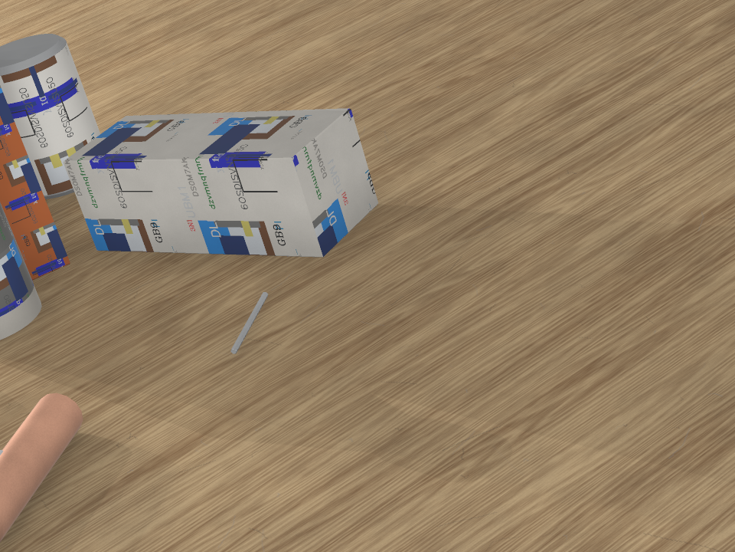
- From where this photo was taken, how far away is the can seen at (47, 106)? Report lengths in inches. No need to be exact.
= 47
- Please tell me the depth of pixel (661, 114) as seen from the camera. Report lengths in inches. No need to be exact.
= 42
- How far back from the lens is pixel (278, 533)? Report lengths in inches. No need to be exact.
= 30
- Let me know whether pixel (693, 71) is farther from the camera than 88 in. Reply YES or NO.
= NO
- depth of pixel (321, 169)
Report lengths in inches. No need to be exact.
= 39
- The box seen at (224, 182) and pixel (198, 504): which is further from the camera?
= box seen at (224, 182)
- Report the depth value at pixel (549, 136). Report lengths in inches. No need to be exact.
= 42
